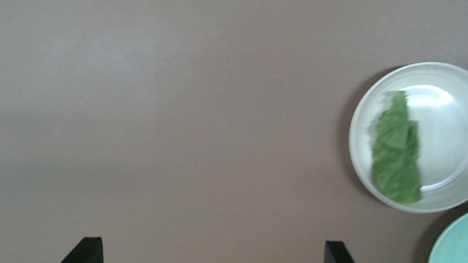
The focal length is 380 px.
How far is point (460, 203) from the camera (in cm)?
49.2
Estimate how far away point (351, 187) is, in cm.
52.2
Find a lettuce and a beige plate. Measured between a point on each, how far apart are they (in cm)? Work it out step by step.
Lettuce: pixel (397, 152), depth ≈ 49.1 cm
Beige plate: pixel (458, 136), depth ≈ 49.7 cm
Difference across the image ≈ 8.7 cm
Depth difference = 49.7 - 49.1 = 0.6 cm
Distance = √(difference across the image² + depth difference²) = √(8.7² + 0.6²) = 8.7 cm
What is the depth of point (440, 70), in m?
0.482
